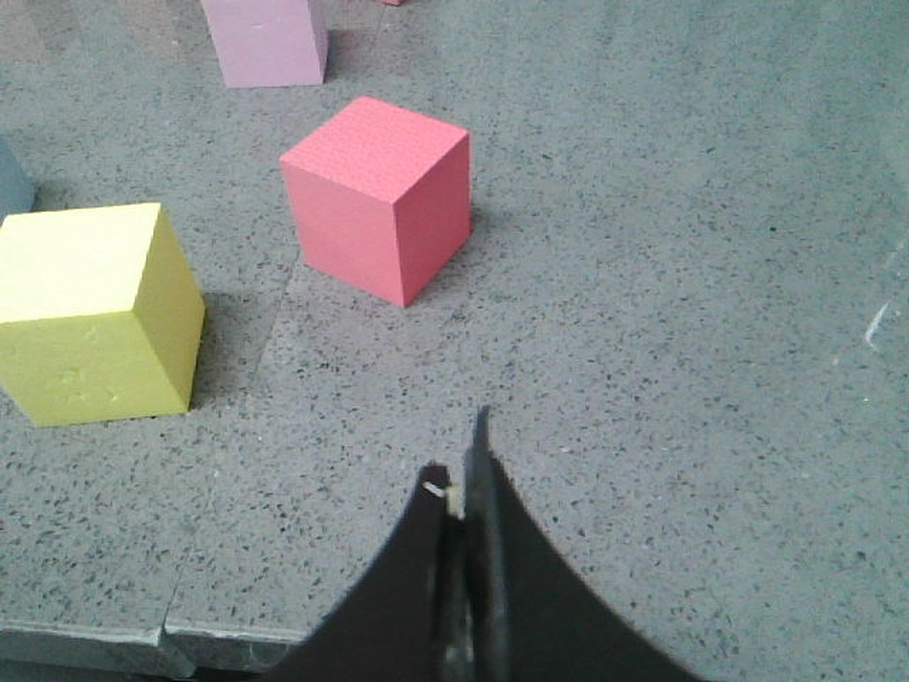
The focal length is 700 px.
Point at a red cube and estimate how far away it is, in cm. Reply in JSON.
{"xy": [377, 181], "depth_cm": 28.9}
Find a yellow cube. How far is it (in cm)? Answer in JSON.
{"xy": [102, 309], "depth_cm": 24.2}
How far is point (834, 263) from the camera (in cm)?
33.9
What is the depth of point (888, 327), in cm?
31.1
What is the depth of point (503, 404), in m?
0.29
